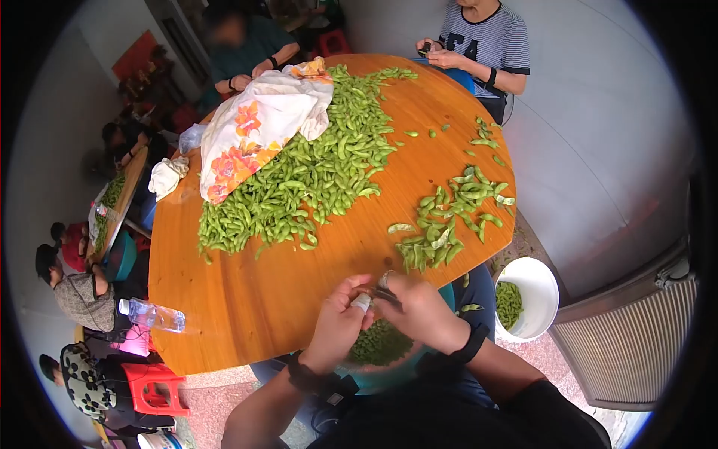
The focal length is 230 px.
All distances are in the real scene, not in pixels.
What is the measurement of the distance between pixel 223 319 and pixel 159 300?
11.21 inches

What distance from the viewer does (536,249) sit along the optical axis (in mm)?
1076

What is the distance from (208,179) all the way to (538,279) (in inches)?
45.67

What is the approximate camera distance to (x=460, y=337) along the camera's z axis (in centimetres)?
24.6

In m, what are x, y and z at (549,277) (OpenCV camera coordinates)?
(0.777, 0.213, 0.655)

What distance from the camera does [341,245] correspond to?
0.425m

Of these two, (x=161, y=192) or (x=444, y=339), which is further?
(x=161, y=192)

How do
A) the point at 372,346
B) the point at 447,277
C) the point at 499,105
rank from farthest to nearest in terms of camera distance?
the point at 499,105 > the point at 372,346 > the point at 447,277

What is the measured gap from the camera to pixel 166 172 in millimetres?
620

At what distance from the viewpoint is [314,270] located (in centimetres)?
41.7

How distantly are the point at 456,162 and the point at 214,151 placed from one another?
53.5cm

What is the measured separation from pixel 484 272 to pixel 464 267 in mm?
148

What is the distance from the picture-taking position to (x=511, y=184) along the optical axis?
406mm

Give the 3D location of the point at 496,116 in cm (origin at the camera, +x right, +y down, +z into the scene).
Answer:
(60.5, -45.7, 76.5)

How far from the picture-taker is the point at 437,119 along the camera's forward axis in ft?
1.731

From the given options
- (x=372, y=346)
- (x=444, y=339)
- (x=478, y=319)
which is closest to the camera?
(x=444, y=339)

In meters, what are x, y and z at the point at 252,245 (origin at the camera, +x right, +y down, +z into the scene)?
(-0.225, 0.048, 0.471)

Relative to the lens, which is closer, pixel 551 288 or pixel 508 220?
pixel 508 220

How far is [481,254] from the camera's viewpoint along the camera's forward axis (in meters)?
0.365

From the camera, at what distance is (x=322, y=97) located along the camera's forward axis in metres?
0.433

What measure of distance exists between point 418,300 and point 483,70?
32.73 inches

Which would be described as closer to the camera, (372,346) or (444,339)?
(444,339)

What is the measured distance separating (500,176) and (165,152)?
9.414ft
